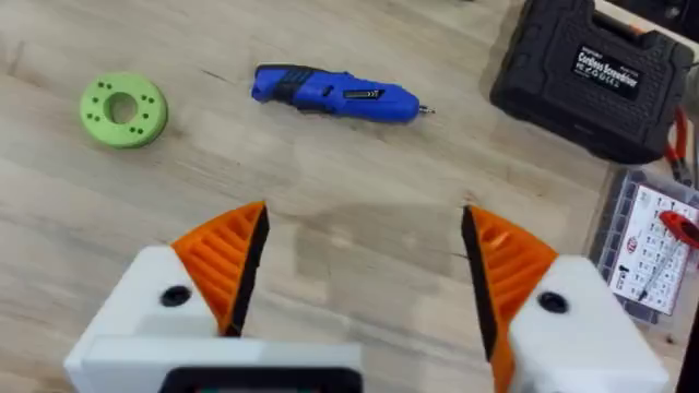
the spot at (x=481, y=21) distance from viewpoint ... 55.1 centimetres
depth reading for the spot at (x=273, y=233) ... 49.6 centimetres
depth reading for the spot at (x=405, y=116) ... 49.3 centimetres
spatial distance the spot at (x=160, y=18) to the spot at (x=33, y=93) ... 17.1 centimetres
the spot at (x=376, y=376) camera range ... 50.3 centimetres
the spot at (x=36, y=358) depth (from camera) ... 45.5 centimetres
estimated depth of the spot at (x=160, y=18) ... 49.4 centimetres
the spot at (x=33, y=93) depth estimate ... 46.9 centimetres
